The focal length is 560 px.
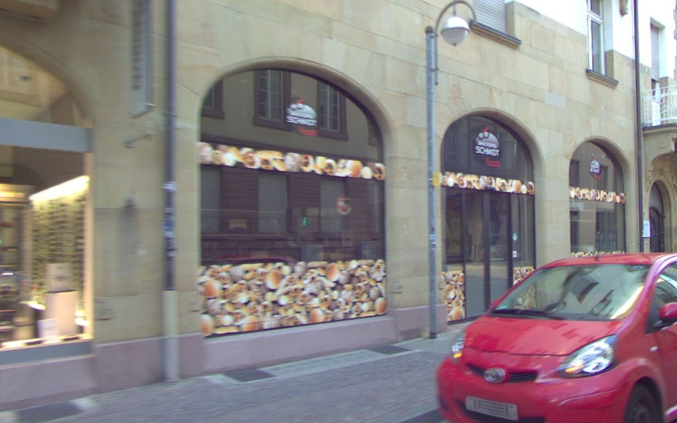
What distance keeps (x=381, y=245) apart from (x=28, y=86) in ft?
17.0

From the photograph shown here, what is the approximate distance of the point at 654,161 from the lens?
13.8m

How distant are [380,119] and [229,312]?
3.55 meters

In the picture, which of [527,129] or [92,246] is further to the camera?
[527,129]

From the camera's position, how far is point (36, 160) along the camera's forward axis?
9.29m

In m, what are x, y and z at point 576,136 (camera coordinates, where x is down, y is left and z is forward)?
(-1.54, -5.07, 11.67)

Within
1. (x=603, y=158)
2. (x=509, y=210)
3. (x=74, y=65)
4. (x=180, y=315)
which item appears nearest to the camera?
(x=74, y=65)

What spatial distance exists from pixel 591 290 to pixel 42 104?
791 centimetres

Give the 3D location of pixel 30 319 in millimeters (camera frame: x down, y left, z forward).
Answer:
(1074, 3155, 5981)

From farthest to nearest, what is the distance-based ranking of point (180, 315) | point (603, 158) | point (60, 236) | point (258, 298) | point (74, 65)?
point (603, 158)
point (60, 236)
point (258, 298)
point (180, 315)
point (74, 65)

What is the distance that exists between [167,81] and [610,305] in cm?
510

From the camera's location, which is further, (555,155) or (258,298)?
(555,155)

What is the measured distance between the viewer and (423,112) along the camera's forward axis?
8739 millimetres

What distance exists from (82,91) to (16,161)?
609 cm

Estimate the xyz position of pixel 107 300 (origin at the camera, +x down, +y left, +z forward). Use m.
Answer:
(0.86, 2.30, 5.77)

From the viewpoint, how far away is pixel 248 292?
23.0ft

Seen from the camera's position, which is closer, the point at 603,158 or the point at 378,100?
the point at 378,100

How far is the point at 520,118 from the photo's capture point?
10435mm

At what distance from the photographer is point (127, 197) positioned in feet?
19.5

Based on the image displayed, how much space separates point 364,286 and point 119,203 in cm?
356

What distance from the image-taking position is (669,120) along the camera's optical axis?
15.1 meters

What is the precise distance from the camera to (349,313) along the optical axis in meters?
7.91

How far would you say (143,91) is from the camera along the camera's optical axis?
19.9 feet
